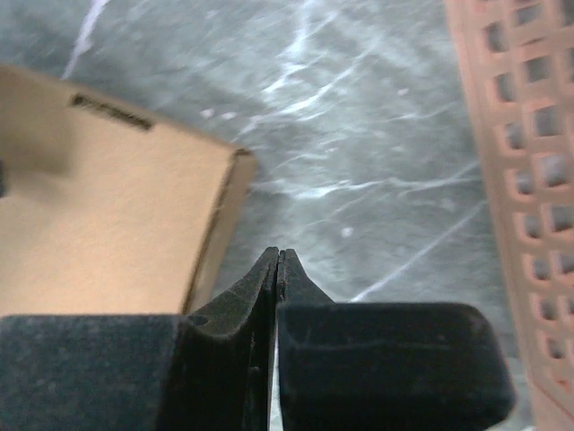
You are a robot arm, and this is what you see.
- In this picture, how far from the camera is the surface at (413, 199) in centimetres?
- 18.2 centimetres
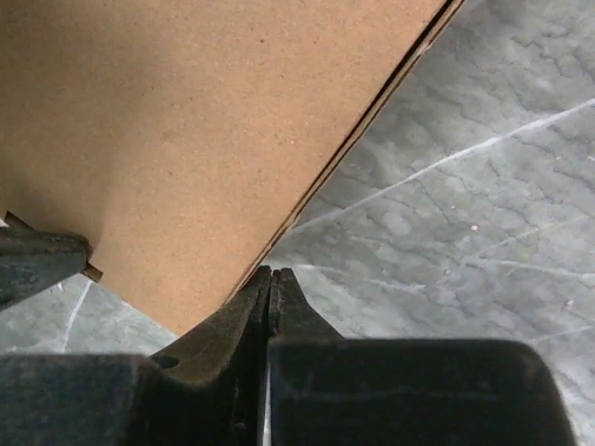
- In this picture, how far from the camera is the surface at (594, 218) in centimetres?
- 14.7 centimetres
